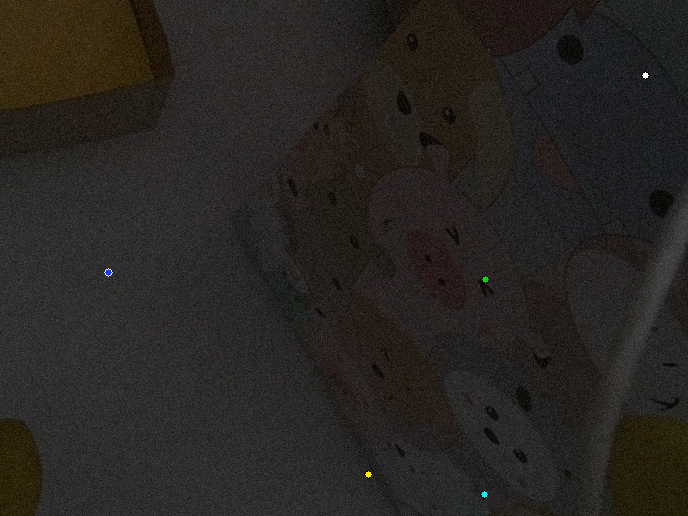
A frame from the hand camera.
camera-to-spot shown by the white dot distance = 12 centimetres
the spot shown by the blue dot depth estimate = 29 centimetres
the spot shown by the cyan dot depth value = 25 centimetres
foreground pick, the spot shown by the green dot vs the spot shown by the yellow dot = The spot shown by the green dot
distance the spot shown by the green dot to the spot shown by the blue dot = 19 centimetres
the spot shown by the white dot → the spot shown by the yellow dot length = 26 centimetres
